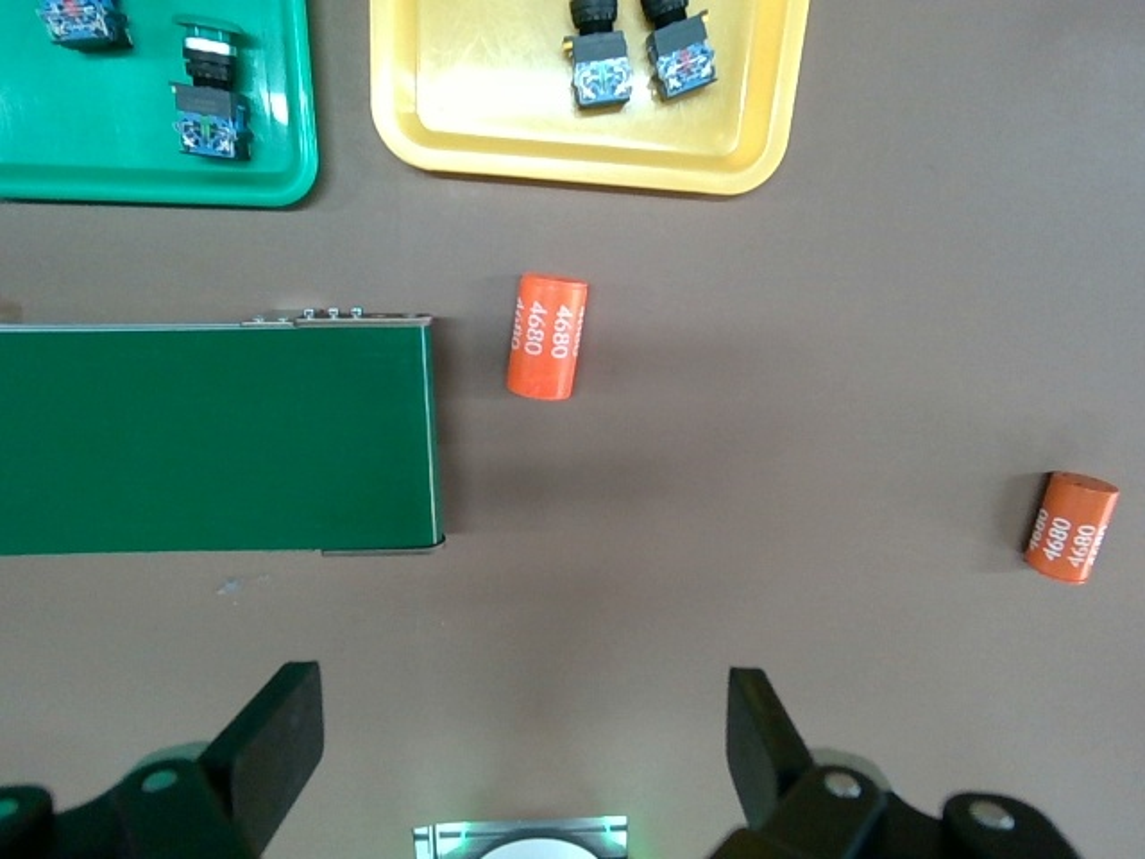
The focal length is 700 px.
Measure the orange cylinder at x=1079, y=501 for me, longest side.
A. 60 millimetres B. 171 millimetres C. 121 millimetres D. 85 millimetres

D. 85 millimetres

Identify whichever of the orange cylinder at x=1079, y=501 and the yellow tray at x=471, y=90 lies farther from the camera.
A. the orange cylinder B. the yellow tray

A. the orange cylinder

